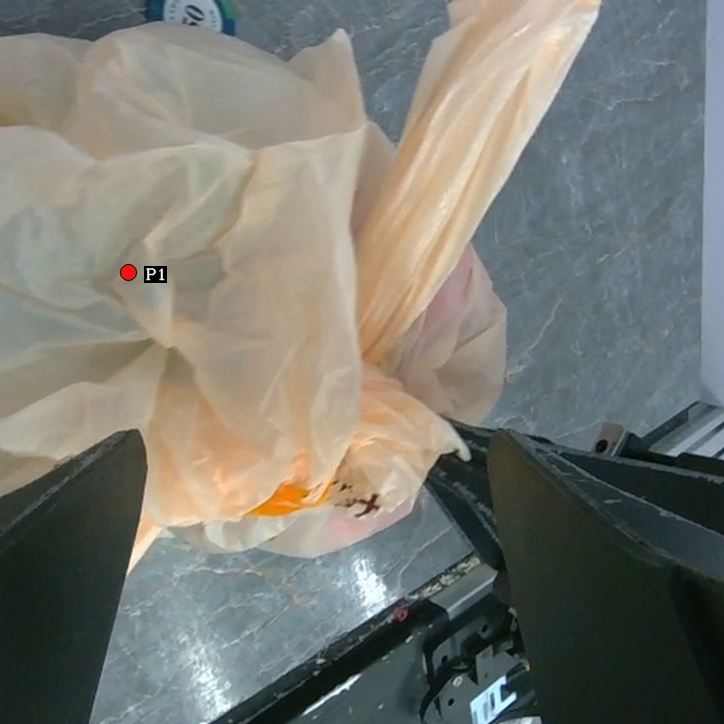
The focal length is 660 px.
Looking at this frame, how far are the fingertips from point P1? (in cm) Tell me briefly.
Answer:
The distance from the fingertips to point P1 is 5.9 cm.
